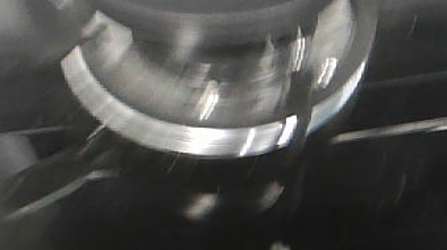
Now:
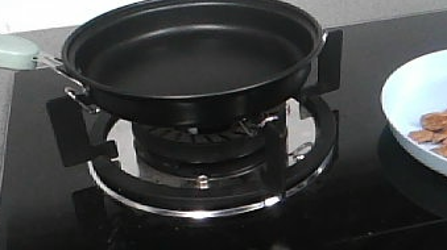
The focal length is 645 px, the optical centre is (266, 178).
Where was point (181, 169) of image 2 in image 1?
[183, 69]
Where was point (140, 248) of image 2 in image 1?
[135, 169]
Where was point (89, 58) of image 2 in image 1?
out of view
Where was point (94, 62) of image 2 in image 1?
out of view
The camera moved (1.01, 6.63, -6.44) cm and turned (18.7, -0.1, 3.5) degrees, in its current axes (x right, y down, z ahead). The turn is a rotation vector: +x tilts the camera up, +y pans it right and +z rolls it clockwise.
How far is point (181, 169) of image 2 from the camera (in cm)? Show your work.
In image 1: (183, 69)
Lens distortion: small
Without the rotation = (183, 69) rotated by (-18.7, 0.1, -3.5) degrees = (184, 287)
Parallax in y = 287 - 169 = 118 px
Pixels from centre = 287 - 178 = 109 px
Depth = (focal length · move down - pixels from centre · move ahead) / parallax = (645 · 6.63 - 109 · (-6.44)) / 118 = (4276.35 - (-701.96)) / 118 = 4978.31 / 118 = 42.2 cm
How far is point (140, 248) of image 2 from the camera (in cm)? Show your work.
In image 1: (135, 169)
Lens distortion: small
Without the rotation = (135, 169) rotated by (-18.7, 0.1, -3.5) degrees = (136, 395)
Parallax in y = 395 - 248 = 147 px
Pixels from centre = 395 - 178 = 217 px
Depth = (focal length · move down - pixels from centre · move ahead) / parallax = (645 · 6.63 - 217 · (-6.44)) / 147 = (4276.35 - (-1397.48)) / 147 = 5673.83 / 147 = 38.6 cm
